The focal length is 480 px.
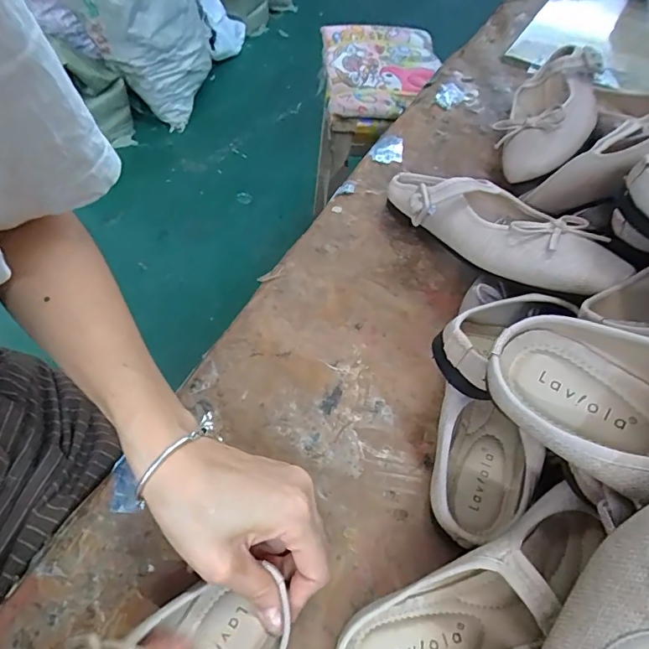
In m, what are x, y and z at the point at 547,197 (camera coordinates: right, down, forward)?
(0.188, -0.107, 0.408)

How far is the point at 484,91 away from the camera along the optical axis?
1.974ft

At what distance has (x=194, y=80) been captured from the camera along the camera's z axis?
1768mm

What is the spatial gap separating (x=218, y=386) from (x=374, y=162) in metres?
0.314

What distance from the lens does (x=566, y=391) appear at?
0.808 ft

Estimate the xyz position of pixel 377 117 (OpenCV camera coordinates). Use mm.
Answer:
(100, -390, 913)

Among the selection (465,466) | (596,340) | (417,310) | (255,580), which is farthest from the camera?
(417,310)

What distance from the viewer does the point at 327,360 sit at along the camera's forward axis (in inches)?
15.35

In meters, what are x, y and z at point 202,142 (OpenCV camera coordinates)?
(-0.445, -0.663, 1.767)

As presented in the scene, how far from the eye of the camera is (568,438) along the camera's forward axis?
219 millimetres

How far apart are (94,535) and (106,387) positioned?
4.09 inches

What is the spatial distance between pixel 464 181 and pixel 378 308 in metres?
0.126

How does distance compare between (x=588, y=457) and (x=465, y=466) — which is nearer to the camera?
(x=588, y=457)

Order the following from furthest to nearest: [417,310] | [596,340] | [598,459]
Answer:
1. [417,310]
2. [596,340]
3. [598,459]

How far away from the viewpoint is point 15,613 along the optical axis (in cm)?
28.3

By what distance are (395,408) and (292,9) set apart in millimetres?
2581

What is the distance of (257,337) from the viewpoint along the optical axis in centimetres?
40.3

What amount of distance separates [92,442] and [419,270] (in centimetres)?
32.2

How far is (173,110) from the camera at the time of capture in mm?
1737

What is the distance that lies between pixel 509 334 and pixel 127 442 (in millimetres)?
213

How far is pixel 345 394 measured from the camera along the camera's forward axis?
377mm

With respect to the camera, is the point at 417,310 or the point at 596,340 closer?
the point at 596,340

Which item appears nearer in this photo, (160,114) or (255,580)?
(255,580)
